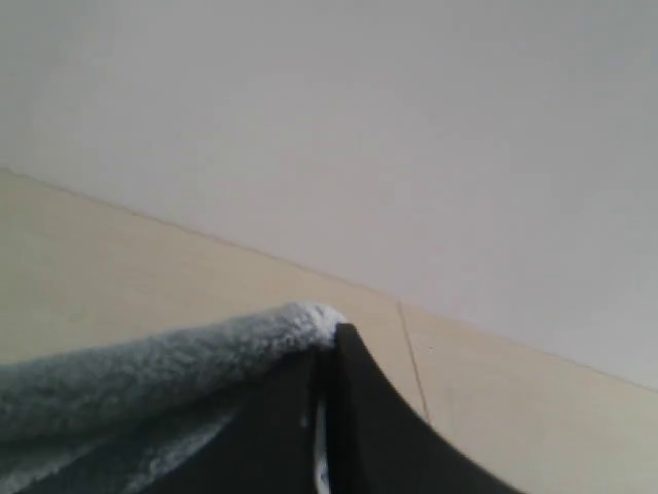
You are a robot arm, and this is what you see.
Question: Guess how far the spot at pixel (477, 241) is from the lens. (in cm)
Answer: That's 63.9cm.

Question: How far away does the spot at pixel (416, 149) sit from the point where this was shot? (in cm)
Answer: It's about 56.4cm away.

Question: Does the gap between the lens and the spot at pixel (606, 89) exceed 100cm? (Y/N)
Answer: N

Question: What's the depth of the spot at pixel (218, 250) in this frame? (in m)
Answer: About 0.630m from the camera.

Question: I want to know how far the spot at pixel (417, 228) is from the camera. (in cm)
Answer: Close to 62.8cm.

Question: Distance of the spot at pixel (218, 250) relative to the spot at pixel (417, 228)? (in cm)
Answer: I'd say 24.9cm.

